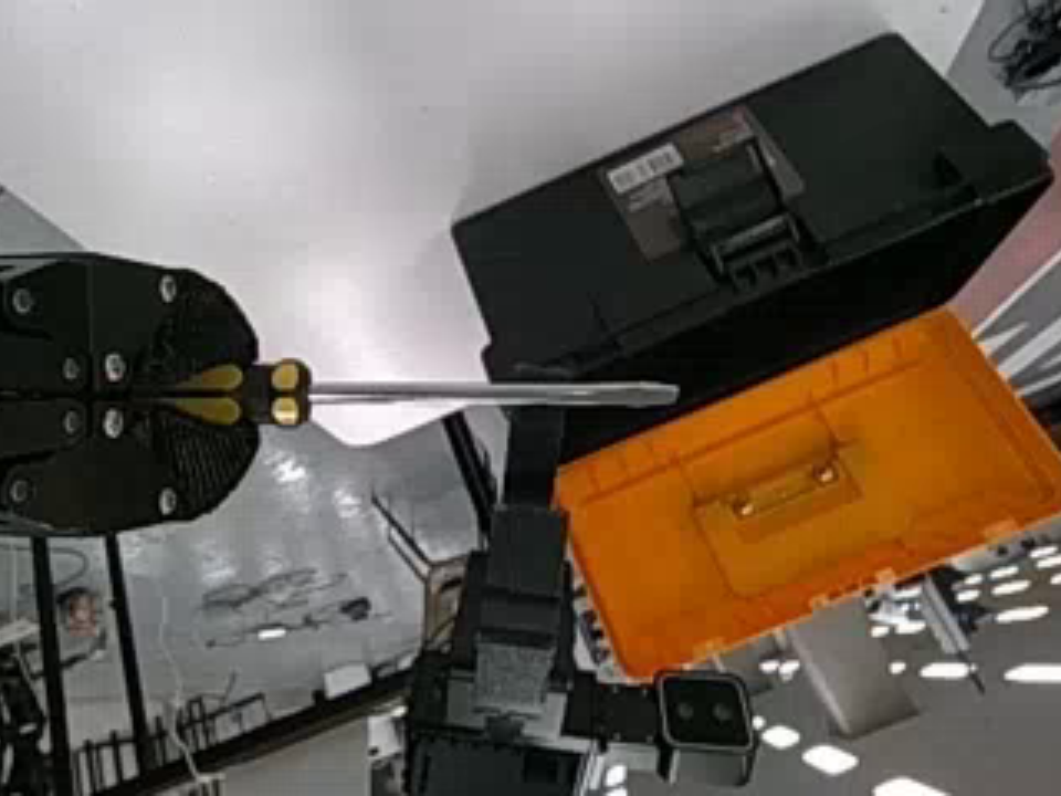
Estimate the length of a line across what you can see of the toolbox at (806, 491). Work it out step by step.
Physical size ~ 35.9 cm
Edge pixels: (588, 583), (1019, 402)
Size in the image = sqrt((1019 - 588)**2 + (583 - 402)**2) = 467 px
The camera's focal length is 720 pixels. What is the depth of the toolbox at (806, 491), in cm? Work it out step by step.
Depth = focal length * physical size / size in the image = 720 * 35.9 / 467 = 55.3 cm
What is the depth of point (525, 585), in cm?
24.6
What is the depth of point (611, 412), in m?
0.583
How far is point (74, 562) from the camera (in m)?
2.763
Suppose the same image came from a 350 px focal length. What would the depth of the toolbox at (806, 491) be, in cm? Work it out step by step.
Depth = focal length * physical size / size in the image = 350 * 35.9 / 467 = 26.9 cm
